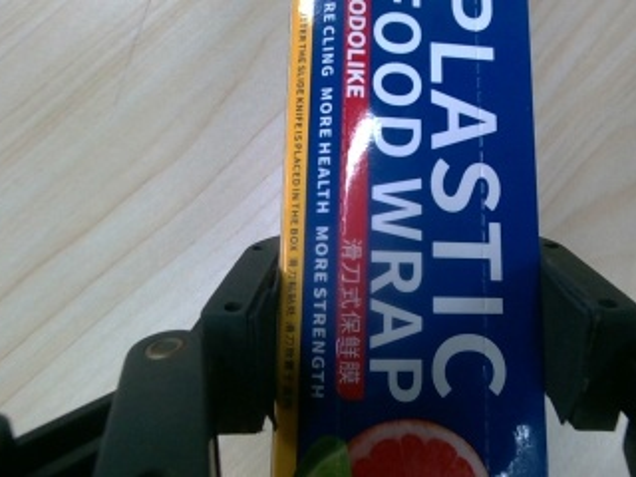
### The plastic wrap box at x=416, y=239 is how far from the camera?
8.6 cm, roughly.

### Which object, pixel x=197, y=100 or pixel x=334, y=315, has more distance to the camera?
It would be pixel x=197, y=100.

### Tell me the distance from the camera to pixel x=577, y=444.
I'd say 12.2 cm.

### Quick one: pixel x=96, y=322 or pixel x=458, y=402, which is farther out from the camera?
Pixel x=96, y=322 is more distant.

